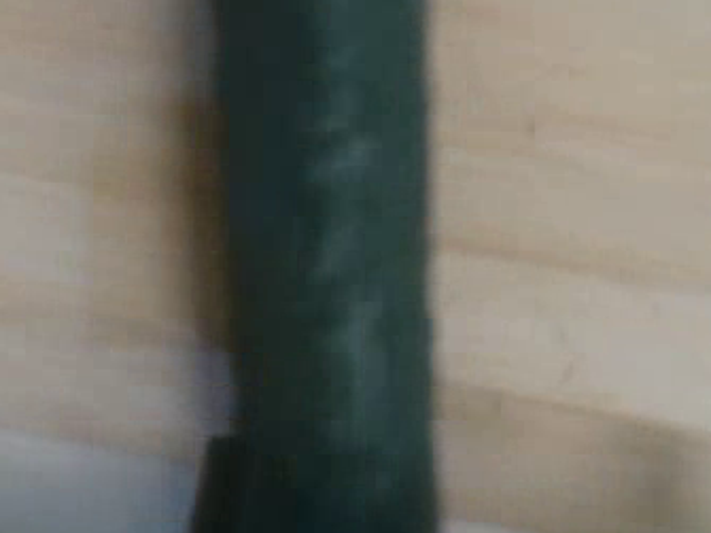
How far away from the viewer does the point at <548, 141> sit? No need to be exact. 0.25 meters
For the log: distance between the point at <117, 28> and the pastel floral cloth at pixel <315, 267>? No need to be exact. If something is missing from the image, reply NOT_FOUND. NOT_FOUND
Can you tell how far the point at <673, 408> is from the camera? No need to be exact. 0.24 meters
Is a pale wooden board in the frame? yes
